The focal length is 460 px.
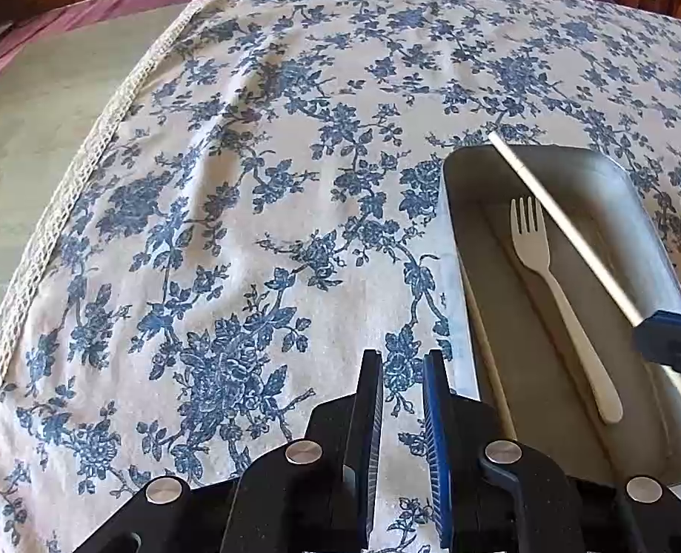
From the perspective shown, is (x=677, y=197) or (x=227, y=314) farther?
(x=677, y=197)

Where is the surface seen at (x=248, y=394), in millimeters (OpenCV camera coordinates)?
(-51, 63, 238)

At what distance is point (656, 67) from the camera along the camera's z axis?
42.3 cm

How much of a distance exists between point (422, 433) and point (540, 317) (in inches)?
3.85

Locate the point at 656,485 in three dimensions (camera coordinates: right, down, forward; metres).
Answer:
(0.053, 0.038, 0.059)

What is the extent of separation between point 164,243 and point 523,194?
0.247 meters

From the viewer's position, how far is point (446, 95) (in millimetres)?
379

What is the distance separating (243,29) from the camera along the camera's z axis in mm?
502

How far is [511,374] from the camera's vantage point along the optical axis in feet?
0.748

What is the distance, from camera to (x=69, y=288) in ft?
0.945

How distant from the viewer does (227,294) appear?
27.5cm

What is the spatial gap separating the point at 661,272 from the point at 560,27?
17.41 inches

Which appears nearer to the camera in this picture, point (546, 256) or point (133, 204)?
point (546, 256)

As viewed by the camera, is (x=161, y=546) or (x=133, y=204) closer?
(x=161, y=546)

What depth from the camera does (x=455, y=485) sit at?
7.4 centimetres

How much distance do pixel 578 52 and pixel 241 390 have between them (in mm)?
507

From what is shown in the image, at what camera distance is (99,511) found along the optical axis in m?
0.200

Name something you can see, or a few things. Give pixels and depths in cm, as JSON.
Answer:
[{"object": "flowered tablecloth", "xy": [257, 229], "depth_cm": 30.6}]
